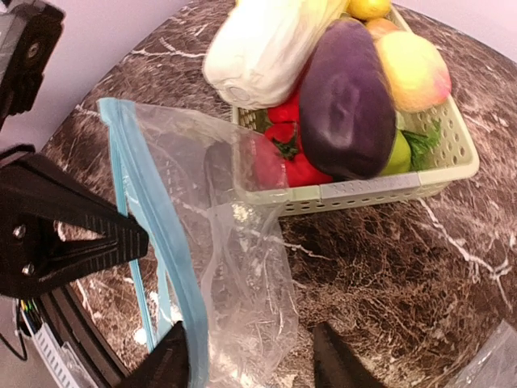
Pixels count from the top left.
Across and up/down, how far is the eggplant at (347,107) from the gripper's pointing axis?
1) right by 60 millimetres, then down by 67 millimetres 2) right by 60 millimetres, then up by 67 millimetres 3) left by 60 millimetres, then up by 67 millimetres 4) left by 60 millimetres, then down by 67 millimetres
2)
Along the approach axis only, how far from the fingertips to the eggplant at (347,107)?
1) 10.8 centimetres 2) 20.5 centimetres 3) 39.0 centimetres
1)
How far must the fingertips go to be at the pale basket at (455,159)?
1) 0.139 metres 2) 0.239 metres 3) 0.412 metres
2)
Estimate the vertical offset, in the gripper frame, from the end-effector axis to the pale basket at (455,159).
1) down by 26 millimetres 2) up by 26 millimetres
2)
